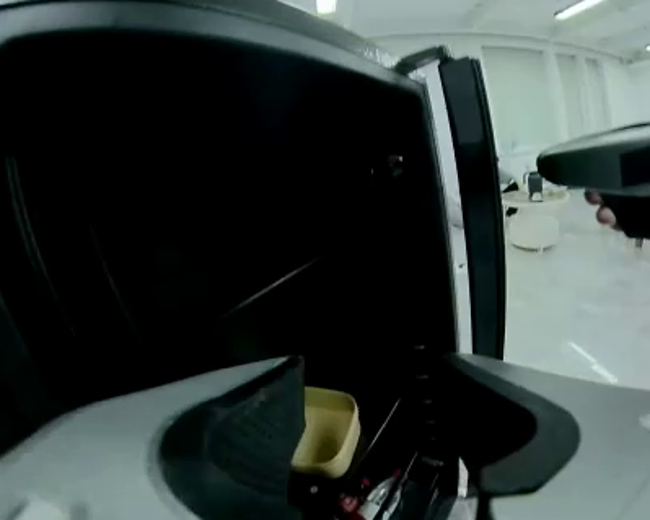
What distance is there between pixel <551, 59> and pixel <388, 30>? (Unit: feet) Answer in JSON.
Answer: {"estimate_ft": 9.9}
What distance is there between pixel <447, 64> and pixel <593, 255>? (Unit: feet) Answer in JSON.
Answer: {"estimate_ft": 7.4}
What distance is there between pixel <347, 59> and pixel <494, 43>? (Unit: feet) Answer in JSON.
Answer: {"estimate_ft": 15.6}
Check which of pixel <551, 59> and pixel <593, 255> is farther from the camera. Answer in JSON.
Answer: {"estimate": "pixel <551, 59>"}
